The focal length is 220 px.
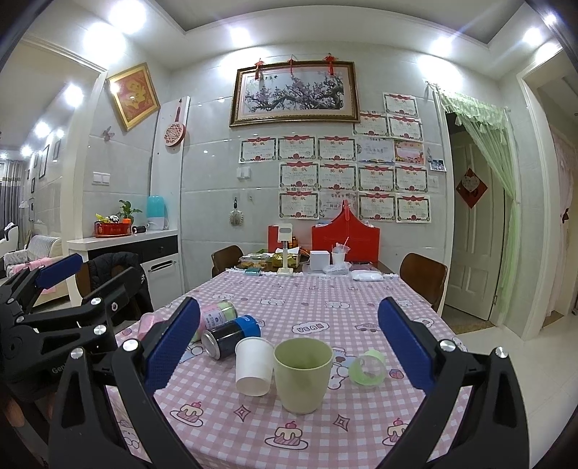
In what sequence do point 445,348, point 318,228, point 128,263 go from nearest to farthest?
point 445,348
point 128,263
point 318,228

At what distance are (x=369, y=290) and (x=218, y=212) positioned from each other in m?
1.254

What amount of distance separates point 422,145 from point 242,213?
145.1 cm

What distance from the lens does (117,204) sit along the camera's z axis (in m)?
1.329

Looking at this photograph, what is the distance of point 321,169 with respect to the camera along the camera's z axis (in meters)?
1.495

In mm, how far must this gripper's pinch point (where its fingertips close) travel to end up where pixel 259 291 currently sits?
704

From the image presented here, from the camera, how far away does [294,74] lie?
1.437 m

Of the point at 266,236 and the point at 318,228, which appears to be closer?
the point at 318,228

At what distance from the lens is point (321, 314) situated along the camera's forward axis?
614 mm

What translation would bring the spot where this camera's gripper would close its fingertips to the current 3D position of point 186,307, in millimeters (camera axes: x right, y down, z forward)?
(-50, -2, -32)

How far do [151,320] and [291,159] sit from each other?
54.23 inches

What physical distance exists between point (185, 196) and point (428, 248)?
6.372ft

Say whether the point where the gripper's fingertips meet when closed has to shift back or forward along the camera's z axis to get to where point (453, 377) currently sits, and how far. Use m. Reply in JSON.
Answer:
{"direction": "back", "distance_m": 0.081}

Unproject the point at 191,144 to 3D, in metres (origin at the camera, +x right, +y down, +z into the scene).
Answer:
(-0.807, -0.771, 1.638)

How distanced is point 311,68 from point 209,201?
1356 mm

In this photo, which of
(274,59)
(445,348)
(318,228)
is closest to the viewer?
(445,348)

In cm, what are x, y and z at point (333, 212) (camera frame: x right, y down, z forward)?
(31.3, -16.3, 150.9)

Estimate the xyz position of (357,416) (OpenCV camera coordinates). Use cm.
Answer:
(10.3, 26.4, 23.6)

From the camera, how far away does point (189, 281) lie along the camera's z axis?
174.0 cm

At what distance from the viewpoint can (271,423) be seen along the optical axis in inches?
9.14

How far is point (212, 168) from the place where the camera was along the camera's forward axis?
5.321 feet

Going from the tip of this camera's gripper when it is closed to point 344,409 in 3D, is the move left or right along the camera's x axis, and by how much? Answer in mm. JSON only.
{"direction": "right", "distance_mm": 84}

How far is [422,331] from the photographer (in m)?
0.077

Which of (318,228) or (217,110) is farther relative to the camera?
(217,110)

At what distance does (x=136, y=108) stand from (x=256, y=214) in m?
1.440

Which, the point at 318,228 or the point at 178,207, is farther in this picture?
the point at 178,207

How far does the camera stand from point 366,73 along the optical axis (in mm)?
1354
